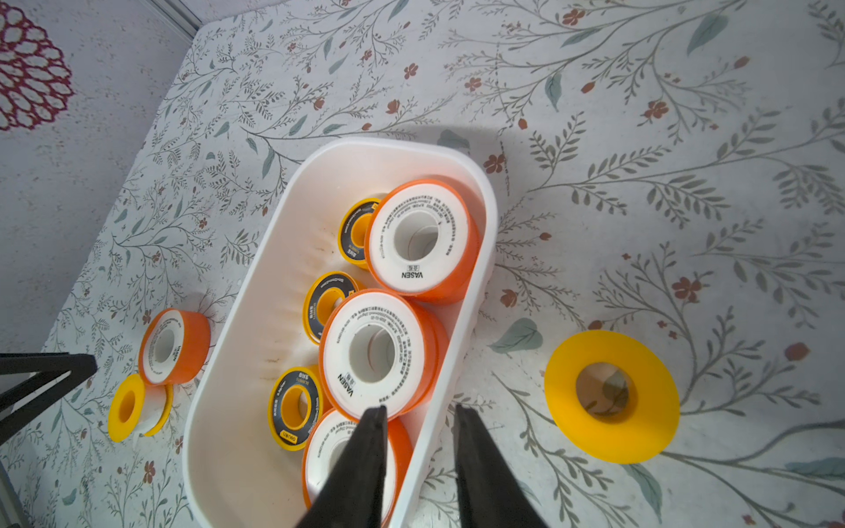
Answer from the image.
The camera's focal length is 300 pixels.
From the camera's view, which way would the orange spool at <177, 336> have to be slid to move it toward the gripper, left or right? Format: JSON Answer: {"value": "right"}
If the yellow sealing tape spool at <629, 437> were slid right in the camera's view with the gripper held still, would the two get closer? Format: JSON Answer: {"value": "no"}
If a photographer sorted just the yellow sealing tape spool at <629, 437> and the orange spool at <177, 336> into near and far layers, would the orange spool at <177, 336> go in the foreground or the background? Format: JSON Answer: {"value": "the background"}
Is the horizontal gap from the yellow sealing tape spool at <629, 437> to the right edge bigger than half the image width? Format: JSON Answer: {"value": "no"}
